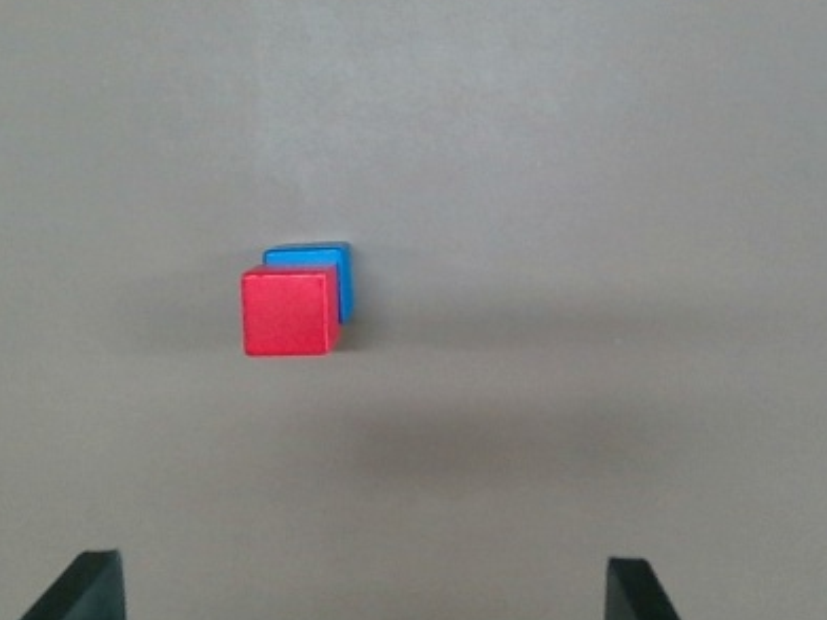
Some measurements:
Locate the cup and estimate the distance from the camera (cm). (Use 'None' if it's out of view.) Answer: None
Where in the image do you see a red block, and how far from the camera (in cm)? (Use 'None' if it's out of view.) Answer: [290, 310], 46.6 centimeters
